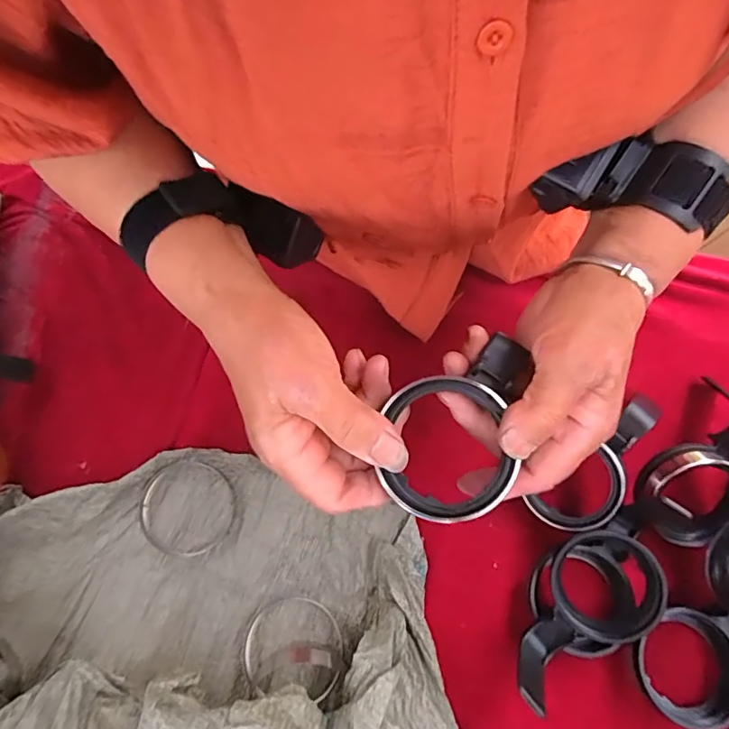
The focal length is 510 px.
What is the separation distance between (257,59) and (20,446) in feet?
1.280

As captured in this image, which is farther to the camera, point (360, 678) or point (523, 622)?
point (523, 622)

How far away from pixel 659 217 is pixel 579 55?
0.314 ft

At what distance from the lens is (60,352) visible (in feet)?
1.489

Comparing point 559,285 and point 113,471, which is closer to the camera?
point 559,285

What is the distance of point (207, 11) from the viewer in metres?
0.179

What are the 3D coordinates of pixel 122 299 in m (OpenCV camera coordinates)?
(-0.219, -0.058, 0.463)

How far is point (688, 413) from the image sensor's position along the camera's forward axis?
0.430m

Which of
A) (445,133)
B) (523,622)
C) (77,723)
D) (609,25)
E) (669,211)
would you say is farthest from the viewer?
(523,622)

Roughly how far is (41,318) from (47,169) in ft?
0.746

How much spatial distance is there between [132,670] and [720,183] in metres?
0.481

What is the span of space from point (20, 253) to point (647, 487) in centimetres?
57.5

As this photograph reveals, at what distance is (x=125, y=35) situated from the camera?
0.620 feet

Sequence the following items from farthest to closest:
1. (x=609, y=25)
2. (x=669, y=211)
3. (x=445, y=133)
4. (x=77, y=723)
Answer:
(x=77, y=723), (x=669, y=211), (x=445, y=133), (x=609, y=25)

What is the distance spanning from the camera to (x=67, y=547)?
0.406 m

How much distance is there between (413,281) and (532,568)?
0.238 metres

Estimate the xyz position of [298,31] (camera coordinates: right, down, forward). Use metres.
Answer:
(-0.024, -0.121, 0.186)

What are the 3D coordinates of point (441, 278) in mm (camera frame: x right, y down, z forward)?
(60, -67, 401)

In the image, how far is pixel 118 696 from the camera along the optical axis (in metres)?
0.319

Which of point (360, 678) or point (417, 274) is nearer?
point (360, 678)

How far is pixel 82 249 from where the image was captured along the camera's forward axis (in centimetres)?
48.4

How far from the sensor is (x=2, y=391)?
1.471 ft

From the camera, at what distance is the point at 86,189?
0.923 feet
